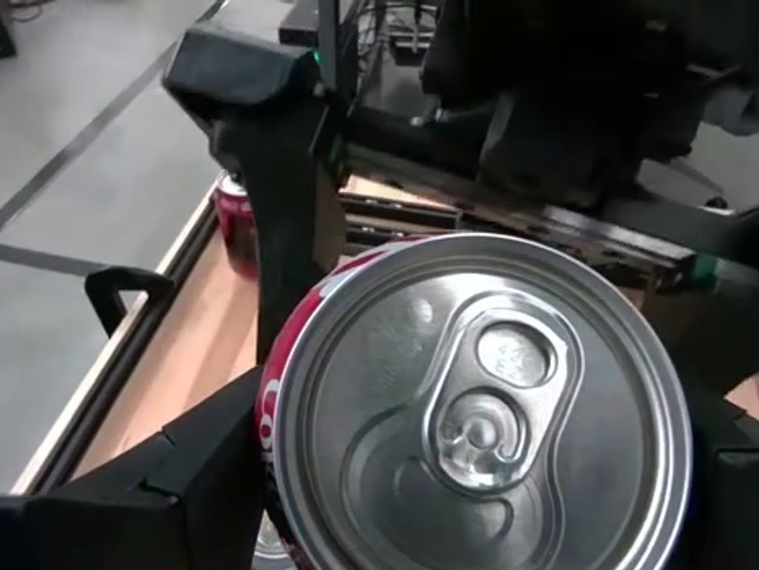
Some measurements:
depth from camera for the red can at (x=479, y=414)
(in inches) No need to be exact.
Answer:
3 inches.
